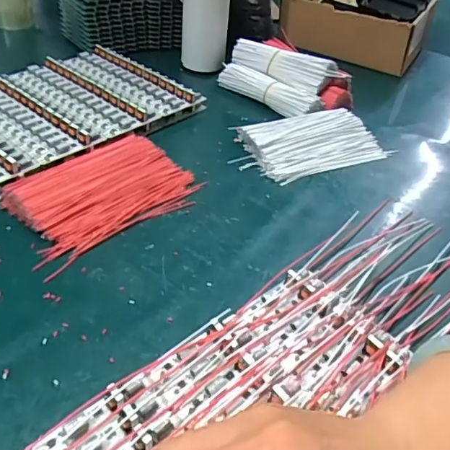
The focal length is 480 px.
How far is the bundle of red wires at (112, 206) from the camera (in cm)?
43.8
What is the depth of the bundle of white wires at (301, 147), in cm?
54.4
